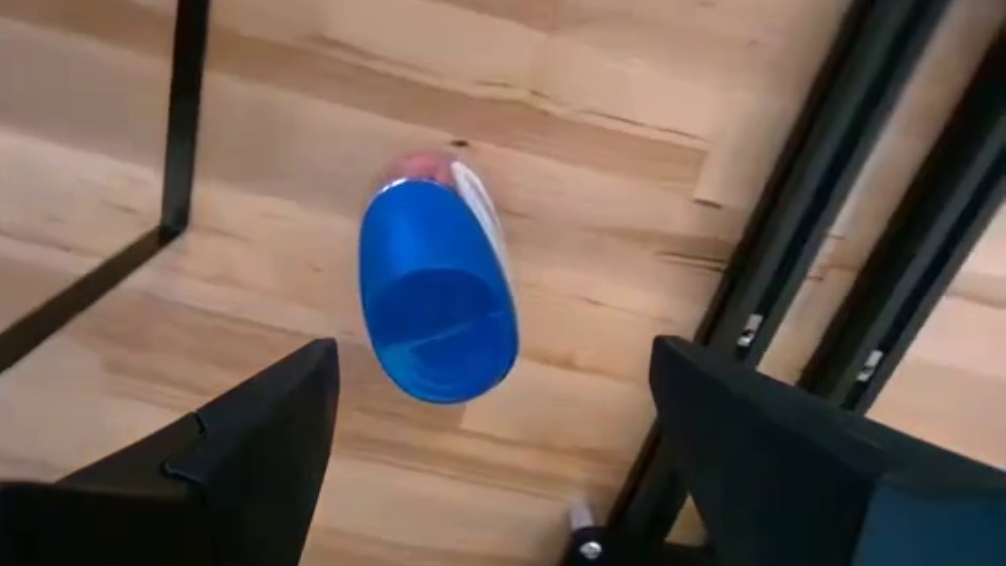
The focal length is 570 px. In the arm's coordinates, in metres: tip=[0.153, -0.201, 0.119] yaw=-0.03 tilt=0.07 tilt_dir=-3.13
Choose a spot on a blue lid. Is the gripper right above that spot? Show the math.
Blue lid: at (440, 314)
Where the gripper would land: (500, 272)
Error right in the picture ≈ -0.016 m
Error up in the picture ≈ -0.010 m
Picture right, in the arm's axes = (cos(yaw), sin(yaw)) = (cos(-0.03), sin(-0.03)) = (1.000, -0.030)
Picture up, in the arm's axes = (-sin(yaw), cos(yaw)) = (0.030, 1.000)
Move = error right × picture right + error up × picture up = -0.016 × (1.000, -0.030) + (-0.010) × (0.030, 1.000) = (-0.016, -0.010) m
New position = tip + move = (0.153, -0.201) + (-0.016, -0.010) = (0.137, -0.211) m
Length of the move = √((-0.016)² + (-0.010)²) = 0.019 m
Lined up (within 0.02 m)? 0.019 < 0.02, so yes
